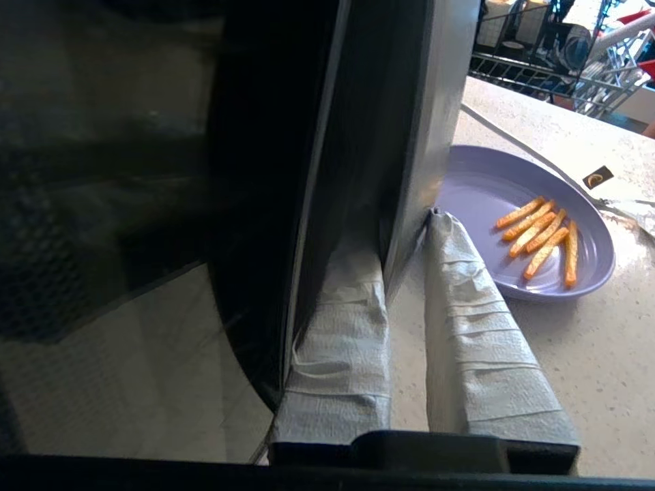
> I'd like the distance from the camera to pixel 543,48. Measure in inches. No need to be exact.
Around 39 inches.
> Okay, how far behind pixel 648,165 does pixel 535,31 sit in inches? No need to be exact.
Close to 18 inches.
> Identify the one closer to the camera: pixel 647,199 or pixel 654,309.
Pixel 654,309 is closest.
